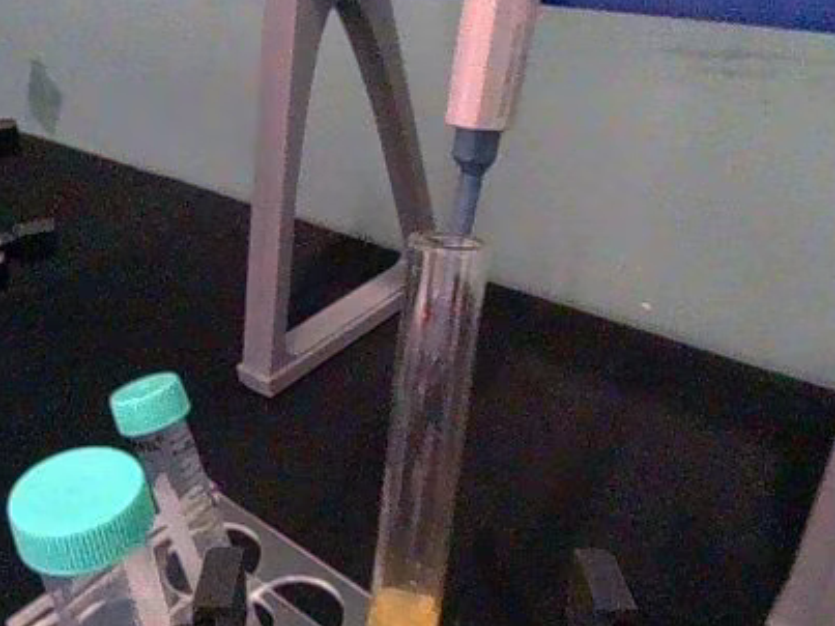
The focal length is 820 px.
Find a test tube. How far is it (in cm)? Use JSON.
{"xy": [444, 264], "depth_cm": 17.4}
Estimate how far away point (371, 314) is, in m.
0.48
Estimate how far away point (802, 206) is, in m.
0.39
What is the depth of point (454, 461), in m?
0.19
